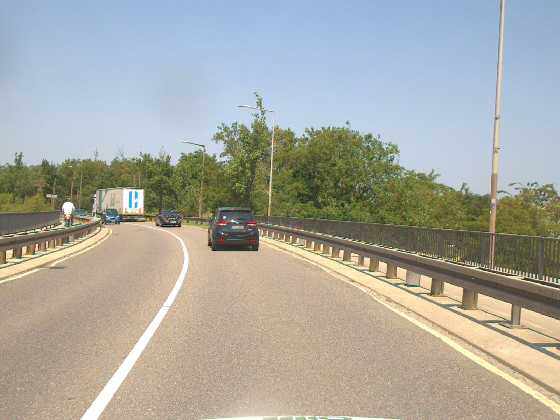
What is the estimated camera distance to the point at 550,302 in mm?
5995

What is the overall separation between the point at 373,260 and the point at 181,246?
11.3 metres

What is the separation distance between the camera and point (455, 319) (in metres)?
7.82

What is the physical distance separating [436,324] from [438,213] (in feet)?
145

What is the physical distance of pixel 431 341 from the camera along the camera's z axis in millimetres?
6675

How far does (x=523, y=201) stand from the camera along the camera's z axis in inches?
1895

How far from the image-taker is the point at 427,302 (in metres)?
9.16

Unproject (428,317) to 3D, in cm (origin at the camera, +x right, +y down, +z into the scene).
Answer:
(212, 147, 810)

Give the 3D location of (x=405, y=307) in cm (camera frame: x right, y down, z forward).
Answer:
(198, 147, 894)

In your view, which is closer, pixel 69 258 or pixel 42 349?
pixel 42 349

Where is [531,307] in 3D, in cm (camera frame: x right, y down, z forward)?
(286, 106, 644)

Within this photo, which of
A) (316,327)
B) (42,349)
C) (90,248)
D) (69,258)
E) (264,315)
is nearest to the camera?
(42,349)

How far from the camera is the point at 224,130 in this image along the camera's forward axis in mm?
55098

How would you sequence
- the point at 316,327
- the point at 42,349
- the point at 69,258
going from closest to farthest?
the point at 42,349 < the point at 316,327 < the point at 69,258

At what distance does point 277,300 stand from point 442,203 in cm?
4266

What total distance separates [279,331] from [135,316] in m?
2.16

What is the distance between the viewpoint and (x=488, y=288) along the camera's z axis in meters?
7.33

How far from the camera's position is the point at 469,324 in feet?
24.5

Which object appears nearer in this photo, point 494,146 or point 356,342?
point 356,342

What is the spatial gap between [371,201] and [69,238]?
29.0m

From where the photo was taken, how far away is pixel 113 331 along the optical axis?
7.06 meters

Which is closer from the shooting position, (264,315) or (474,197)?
(264,315)

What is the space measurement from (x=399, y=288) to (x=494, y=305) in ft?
7.17
